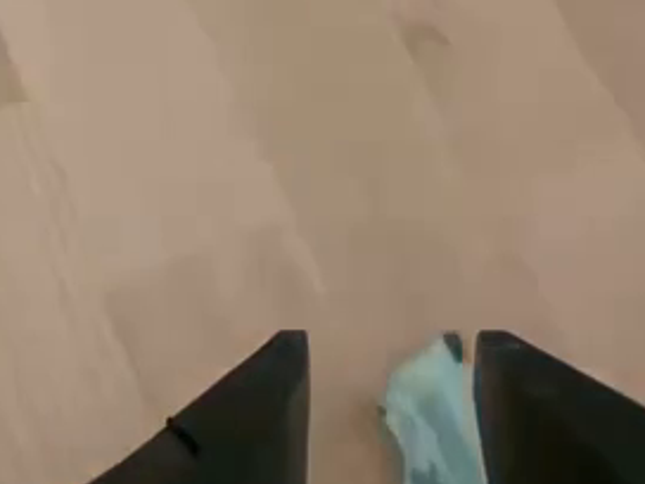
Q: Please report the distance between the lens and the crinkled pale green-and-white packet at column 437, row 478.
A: Looks like 16.7 centimeters.
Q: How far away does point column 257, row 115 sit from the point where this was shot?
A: 18.6 centimeters, roughly.
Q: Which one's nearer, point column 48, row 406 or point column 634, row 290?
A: I'd say point column 48, row 406.
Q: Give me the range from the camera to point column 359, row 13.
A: I'd say 19.9 centimeters.
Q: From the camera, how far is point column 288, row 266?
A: I'd estimate 17.6 centimeters.
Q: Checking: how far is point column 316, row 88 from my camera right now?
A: 19.1 centimeters or so.
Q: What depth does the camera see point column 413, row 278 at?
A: 18.0 centimeters from the camera.
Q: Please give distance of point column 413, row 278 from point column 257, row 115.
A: Roughly 5.4 centimeters in a straight line.
